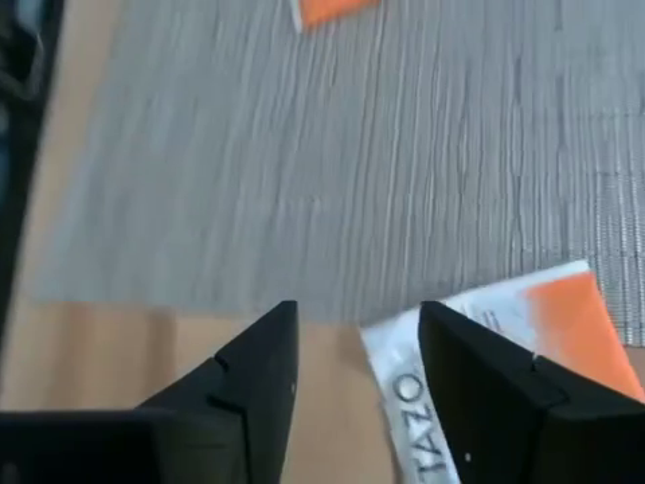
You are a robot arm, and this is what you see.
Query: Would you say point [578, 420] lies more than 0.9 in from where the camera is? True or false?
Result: True.
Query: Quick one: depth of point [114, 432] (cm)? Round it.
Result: Looks like 3 cm.
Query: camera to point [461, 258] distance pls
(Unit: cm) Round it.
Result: Approximately 17 cm.
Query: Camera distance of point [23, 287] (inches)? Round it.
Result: 9 in, roughly.
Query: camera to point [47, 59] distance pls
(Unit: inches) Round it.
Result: Depth: 11 in.
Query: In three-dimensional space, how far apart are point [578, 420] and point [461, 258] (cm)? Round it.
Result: That's roughly 12 cm.
